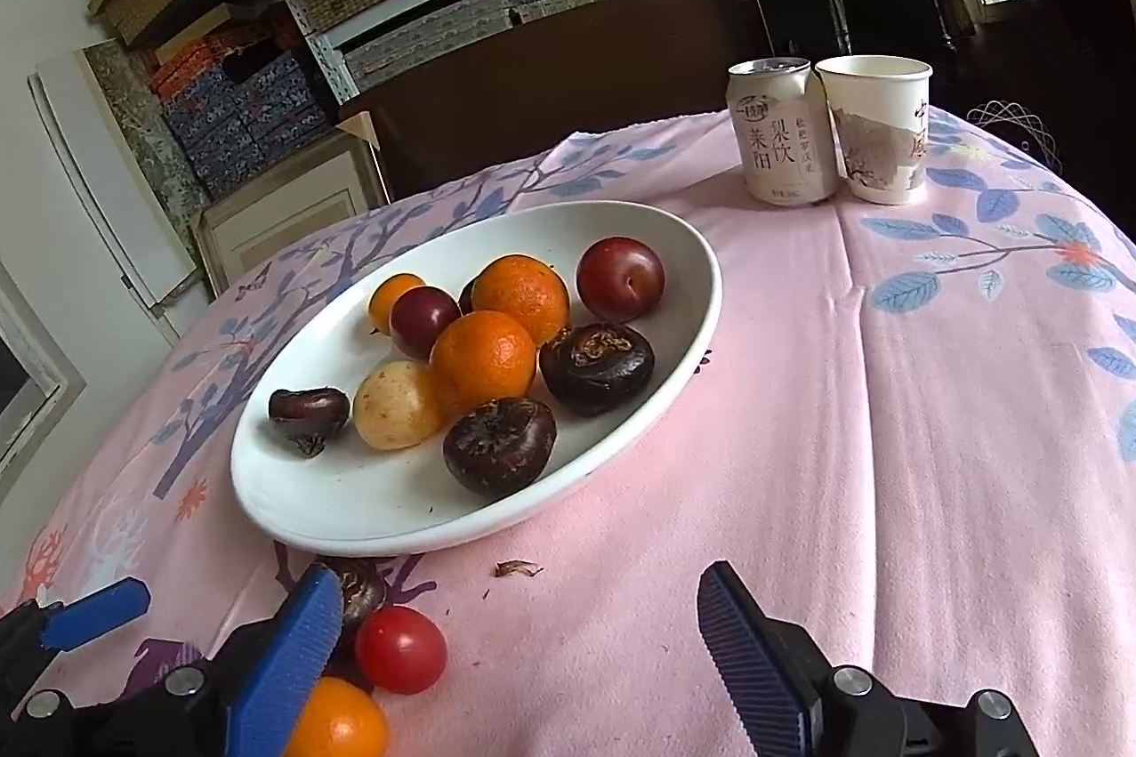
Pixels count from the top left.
From the camera, how far is the paper cup? Report lengths in centimetres. Leave out the unit. -> 21.1
Wider than 2 cm? I mean the red fruit at (619, 275). -> Yes.
The red tomato at (402, 652) and the white plate: which one is nearer to the camera? -> red tomato
